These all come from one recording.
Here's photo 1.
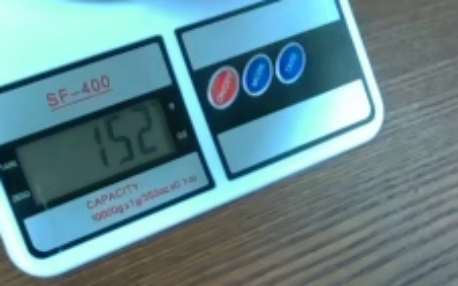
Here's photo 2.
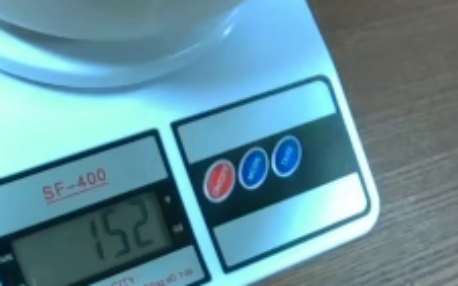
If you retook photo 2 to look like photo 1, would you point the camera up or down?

Down.

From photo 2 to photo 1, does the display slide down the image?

No.

